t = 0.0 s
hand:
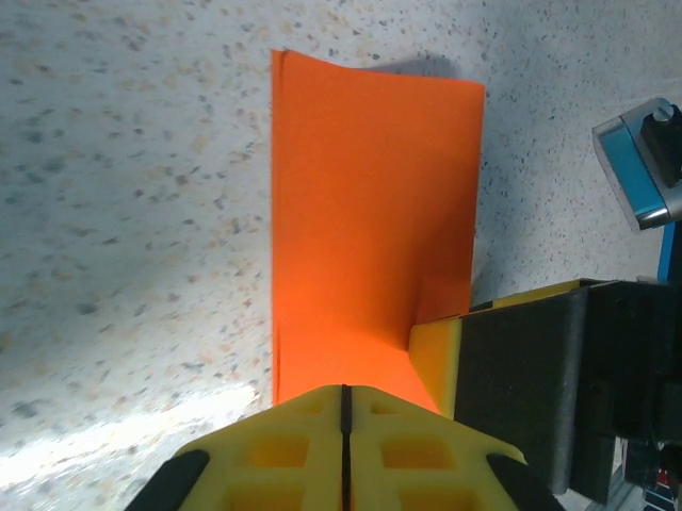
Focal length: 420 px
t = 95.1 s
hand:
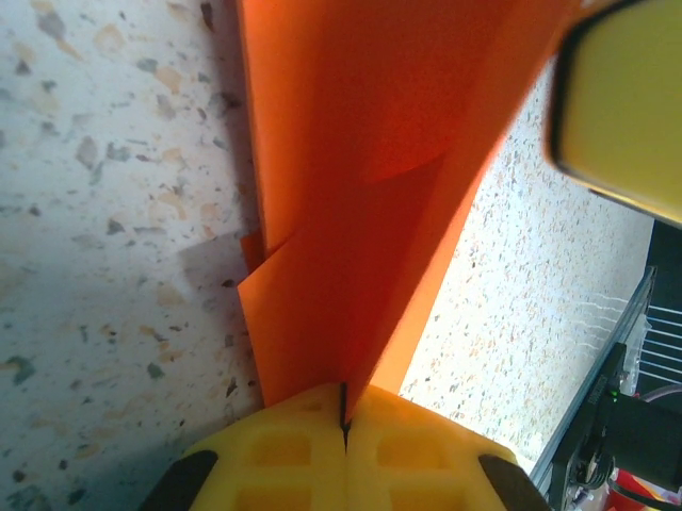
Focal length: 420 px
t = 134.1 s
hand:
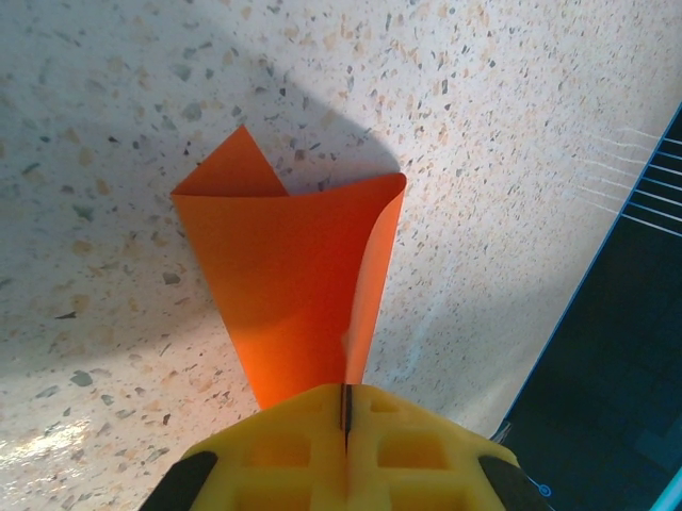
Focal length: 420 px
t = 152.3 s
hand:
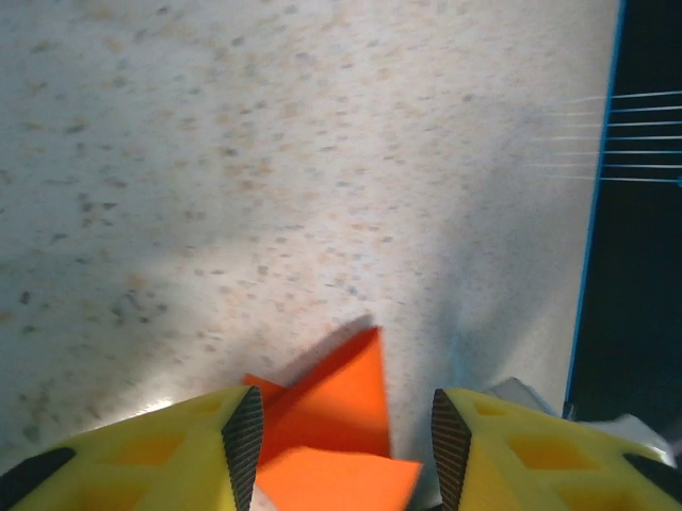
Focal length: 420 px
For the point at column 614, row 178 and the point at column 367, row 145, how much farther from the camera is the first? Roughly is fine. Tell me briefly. 17 in behind.
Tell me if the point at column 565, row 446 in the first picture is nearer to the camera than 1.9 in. no
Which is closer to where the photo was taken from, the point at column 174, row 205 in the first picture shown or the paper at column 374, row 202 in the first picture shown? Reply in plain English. Going with the point at column 174, row 205 in the first picture shown.
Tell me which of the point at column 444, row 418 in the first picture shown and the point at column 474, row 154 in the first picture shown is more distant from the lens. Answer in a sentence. The point at column 474, row 154 in the first picture shown is further away.
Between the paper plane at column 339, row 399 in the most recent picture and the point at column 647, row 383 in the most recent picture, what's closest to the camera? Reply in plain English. The paper plane at column 339, row 399 in the most recent picture, I think.
